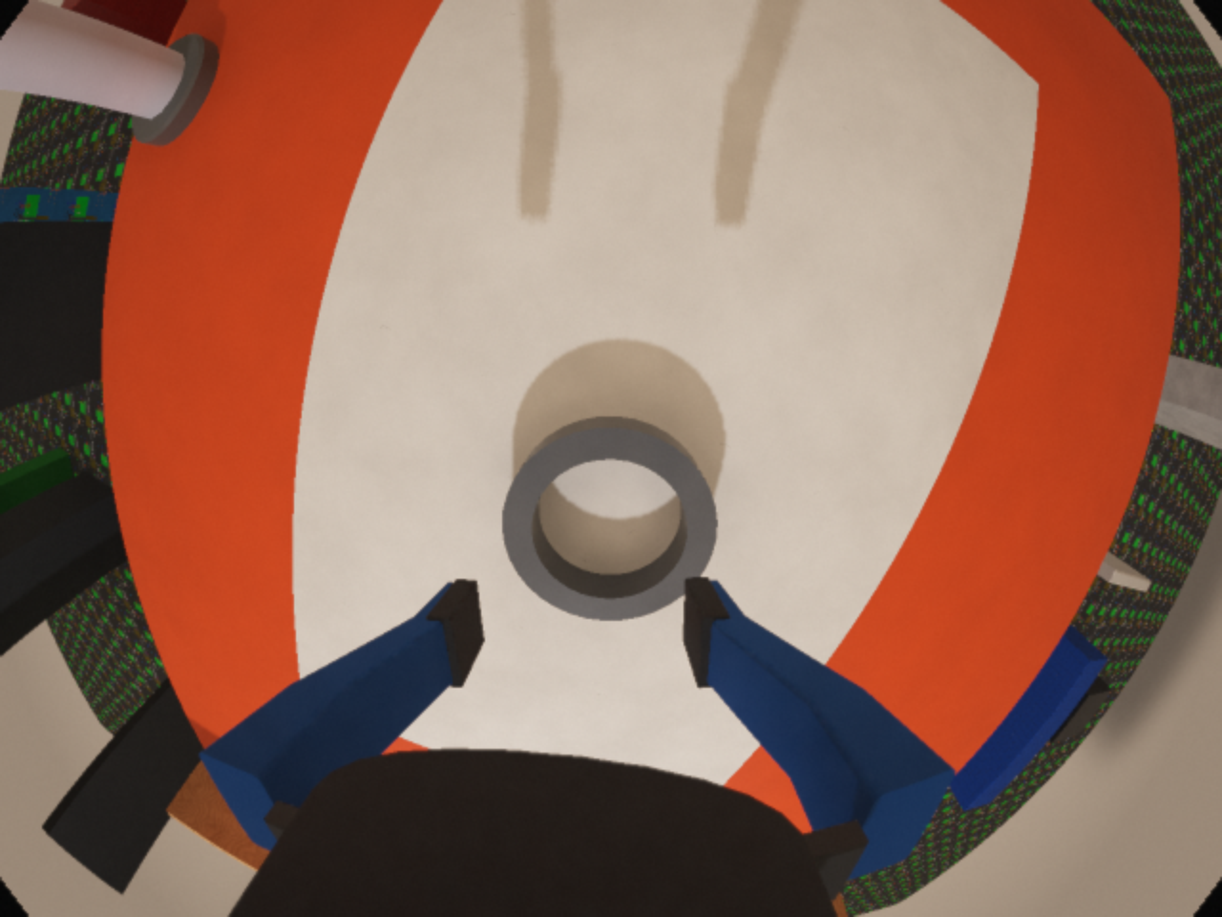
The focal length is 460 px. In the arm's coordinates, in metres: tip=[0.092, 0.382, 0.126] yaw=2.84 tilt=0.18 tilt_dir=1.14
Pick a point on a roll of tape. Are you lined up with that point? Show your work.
Roll of tape: at (600, 587)
Spot straight below the gripper: (592, 507)
Error right in the image ≈ 0.004 m
Error up in the image ≈ -0.042 m
Image right, in the arm's axes = (cos(yaw), sin(yaw)) = (cos(2.84), sin(2.84)) = (-0.955, 0.297)
Image up, in the arm's axes = (-sin(yaw), cos(yaw)) = (-0.297, -0.955)
Move = error right · image right + error up · image up = 0.004 · (-0.955, 0.297) + (-0.042) · (-0.297, -0.955) = (0.009, 0.041) m
Goal = tip + move = (0.092, 0.382) + (0.009, 0.041) = (0.101, 0.423) m
Length of the move = √(0.009² + 0.041²) = 0.042 m
Lined up (within 0.02 m)? 0.042 ≥ 0.02, so no
